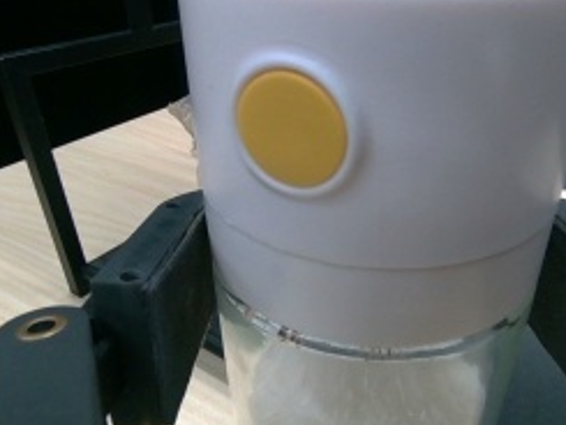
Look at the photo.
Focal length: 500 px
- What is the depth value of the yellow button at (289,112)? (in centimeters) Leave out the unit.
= 4.8
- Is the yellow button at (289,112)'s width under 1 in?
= yes
